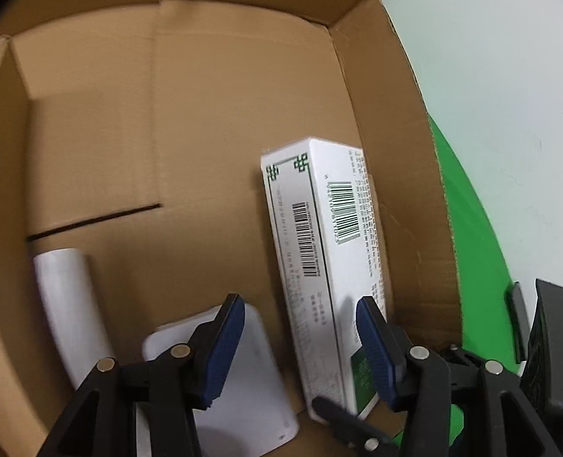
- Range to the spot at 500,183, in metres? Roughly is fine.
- It's roughly 0.43 metres from the lens.
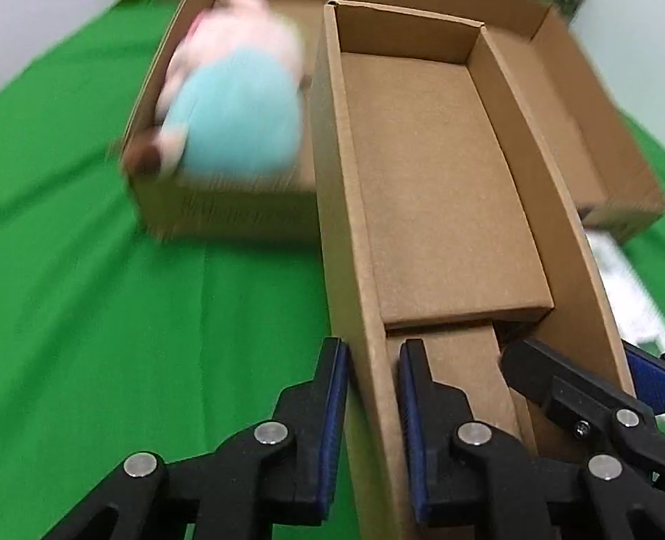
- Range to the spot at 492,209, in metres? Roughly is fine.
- It's roughly 0.15 metres from the lens.
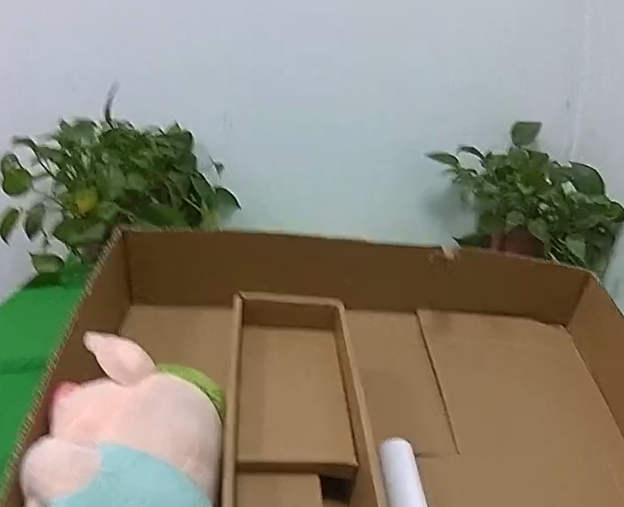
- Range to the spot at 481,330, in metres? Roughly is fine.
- It's roughly 0.48 metres from the lens.
